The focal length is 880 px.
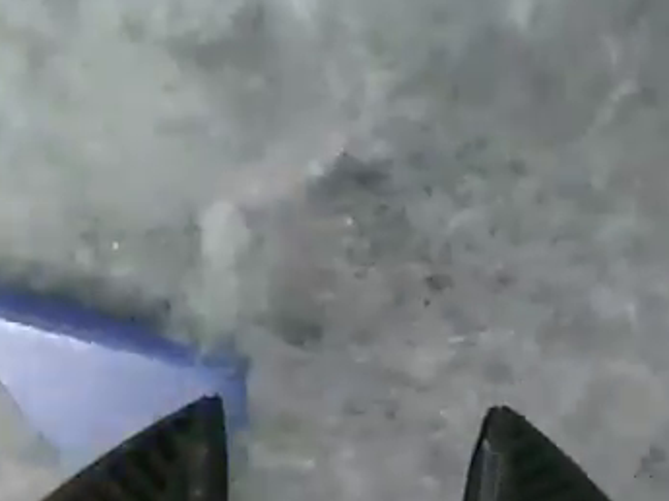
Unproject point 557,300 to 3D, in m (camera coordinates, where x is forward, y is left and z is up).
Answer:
(0.141, -0.035, -0.008)

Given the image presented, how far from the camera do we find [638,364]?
14.5cm

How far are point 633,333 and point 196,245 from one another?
0.230ft

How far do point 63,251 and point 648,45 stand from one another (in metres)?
0.091

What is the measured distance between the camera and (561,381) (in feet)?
0.479

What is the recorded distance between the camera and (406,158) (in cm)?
13.2

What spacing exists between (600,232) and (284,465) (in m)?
0.064

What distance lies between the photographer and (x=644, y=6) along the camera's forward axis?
12.6 centimetres

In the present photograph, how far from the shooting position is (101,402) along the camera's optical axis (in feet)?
0.465

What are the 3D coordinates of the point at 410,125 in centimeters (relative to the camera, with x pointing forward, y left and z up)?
(13.0, -1.1, 1.8)

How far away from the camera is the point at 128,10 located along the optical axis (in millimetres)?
122

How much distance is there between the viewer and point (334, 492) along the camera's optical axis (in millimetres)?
153

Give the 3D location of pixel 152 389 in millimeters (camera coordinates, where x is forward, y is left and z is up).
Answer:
(141, 30, -23)

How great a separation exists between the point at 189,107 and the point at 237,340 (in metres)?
0.038

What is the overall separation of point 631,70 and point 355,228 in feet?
0.146

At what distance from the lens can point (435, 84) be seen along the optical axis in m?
0.128

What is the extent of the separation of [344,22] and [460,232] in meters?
0.036

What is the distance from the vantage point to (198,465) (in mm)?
118
